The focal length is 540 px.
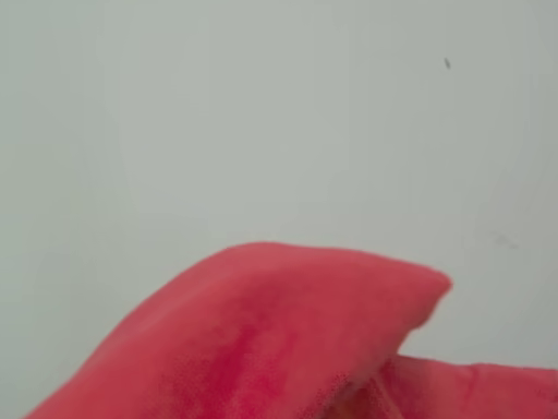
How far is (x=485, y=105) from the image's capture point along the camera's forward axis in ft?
1.60

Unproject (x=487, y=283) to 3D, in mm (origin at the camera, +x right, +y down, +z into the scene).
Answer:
(195, 71, 526)

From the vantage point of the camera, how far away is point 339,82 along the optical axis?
501mm

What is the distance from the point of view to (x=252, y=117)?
20.44 inches

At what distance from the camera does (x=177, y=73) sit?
1.699ft

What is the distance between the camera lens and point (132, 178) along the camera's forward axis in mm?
551

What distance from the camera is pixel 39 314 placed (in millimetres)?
613

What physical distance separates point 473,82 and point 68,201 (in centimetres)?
40.8

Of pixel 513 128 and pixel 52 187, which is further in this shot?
pixel 52 187

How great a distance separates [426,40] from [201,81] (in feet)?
0.65

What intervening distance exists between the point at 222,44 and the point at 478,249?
0.985 feet

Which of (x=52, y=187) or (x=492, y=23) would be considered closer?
(x=492, y=23)

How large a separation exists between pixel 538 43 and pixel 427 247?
18.5 centimetres

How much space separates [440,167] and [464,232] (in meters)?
0.07

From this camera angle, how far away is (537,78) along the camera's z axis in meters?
0.48

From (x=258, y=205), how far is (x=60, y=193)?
22.0 centimetres

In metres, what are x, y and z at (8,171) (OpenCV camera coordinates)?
(-0.300, -0.044, 0.569)

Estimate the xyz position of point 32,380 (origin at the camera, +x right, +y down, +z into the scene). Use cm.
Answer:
(-32.5, 22.1, 64.2)

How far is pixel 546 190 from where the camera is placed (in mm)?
499

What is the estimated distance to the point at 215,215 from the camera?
54.8 cm
